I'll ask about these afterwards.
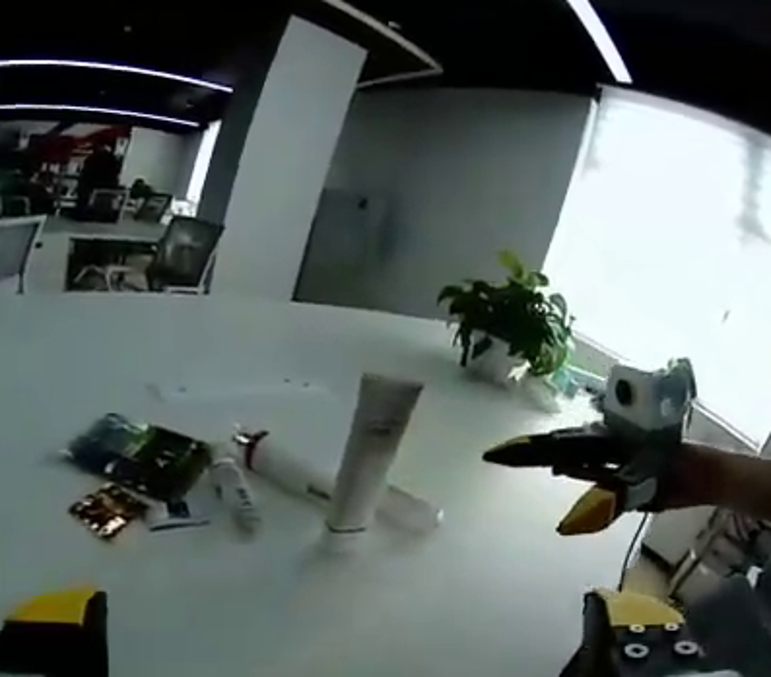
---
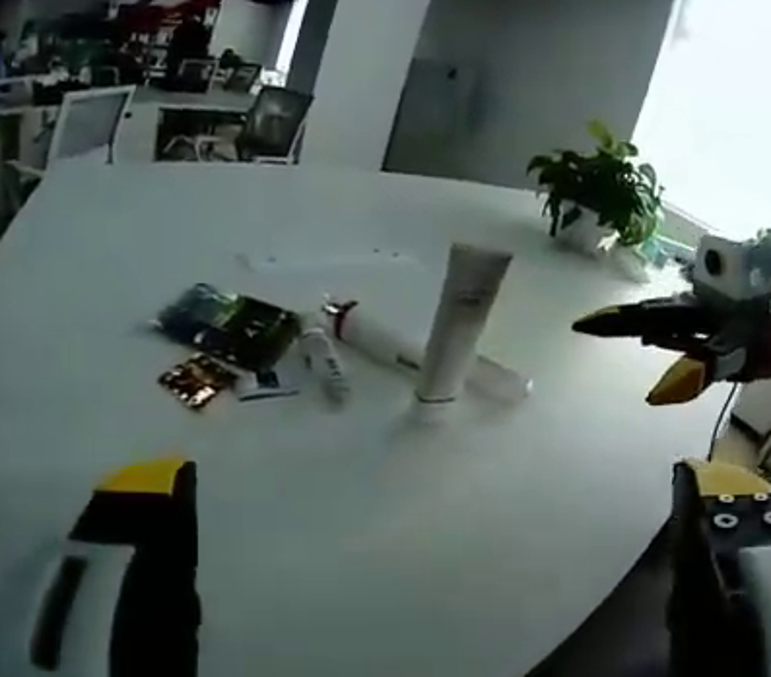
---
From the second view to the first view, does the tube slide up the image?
no
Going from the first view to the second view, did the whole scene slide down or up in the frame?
up
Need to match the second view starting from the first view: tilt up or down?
down
